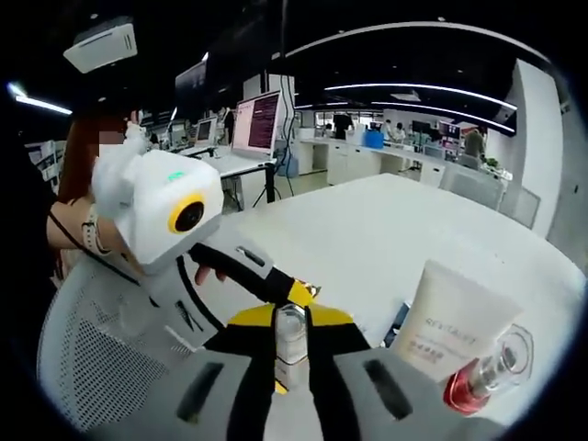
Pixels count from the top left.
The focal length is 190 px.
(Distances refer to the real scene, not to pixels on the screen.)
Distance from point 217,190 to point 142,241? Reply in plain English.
Straight line: 5.5 centimetres.
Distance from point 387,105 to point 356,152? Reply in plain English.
Straight line: 367.3 centimetres.
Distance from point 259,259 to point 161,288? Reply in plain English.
Straight line: 8.3 centimetres.
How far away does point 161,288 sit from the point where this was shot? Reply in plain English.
Estimated at 10.7 centimetres.
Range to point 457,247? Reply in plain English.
The depth is 35.5 centimetres.
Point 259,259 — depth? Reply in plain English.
Looks like 15.8 centimetres.
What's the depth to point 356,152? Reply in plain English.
It's 257.0 centimetres away.
